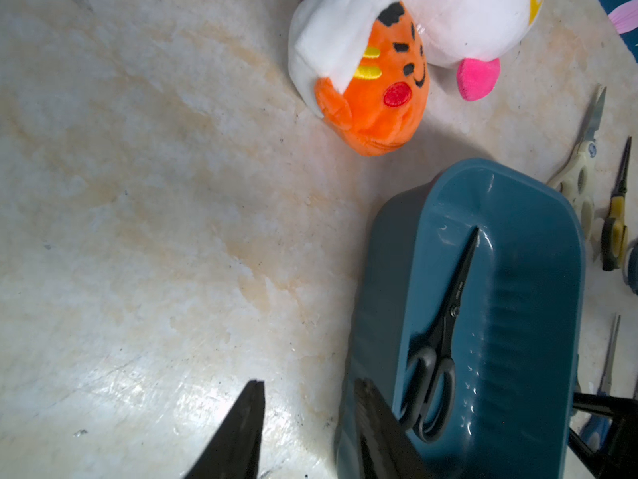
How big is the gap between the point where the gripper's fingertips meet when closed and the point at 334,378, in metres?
0.109

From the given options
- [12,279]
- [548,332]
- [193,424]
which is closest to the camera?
[12,279]

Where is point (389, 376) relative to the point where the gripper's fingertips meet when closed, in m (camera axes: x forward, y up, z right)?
(0.048, -0.017, 0.039)

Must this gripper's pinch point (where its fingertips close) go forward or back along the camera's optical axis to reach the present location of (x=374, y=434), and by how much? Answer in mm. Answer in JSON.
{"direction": "back", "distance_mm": 23}

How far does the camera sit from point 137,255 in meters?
0.146

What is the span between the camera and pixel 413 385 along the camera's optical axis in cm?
21.5

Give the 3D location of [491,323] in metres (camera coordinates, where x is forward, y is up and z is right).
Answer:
(0.248, -0.072, 0.157)

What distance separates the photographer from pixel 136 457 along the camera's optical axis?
0.479 ft

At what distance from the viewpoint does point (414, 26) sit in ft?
0.504

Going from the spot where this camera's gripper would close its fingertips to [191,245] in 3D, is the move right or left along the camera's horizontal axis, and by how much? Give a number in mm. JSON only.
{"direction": "left", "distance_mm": 73}

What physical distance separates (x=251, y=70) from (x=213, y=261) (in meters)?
0.114

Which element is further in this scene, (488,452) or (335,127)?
(488,452)

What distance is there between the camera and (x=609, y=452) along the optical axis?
0.637 feet

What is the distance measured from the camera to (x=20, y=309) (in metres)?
0.126

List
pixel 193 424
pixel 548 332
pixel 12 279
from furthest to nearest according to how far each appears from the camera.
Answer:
1. pixel 548 332
2. pixel 193 424
3. pixel 12 279

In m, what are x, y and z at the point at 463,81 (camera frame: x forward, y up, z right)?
(0.195, 0.106, 0.103)

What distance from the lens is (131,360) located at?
14.5 cm

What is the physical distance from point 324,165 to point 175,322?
0.133m

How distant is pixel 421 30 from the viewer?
175mm

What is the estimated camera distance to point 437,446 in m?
0.230

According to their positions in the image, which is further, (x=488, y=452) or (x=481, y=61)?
(x=488, y=452)

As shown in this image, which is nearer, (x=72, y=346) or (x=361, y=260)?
(x=72, y=346)

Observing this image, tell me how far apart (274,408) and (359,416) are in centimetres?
11.1

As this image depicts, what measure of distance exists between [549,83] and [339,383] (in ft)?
1.184

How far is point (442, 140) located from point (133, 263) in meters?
0.245

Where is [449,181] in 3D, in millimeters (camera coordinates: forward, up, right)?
(157, 31, 76)

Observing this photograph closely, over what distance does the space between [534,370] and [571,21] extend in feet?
1.178
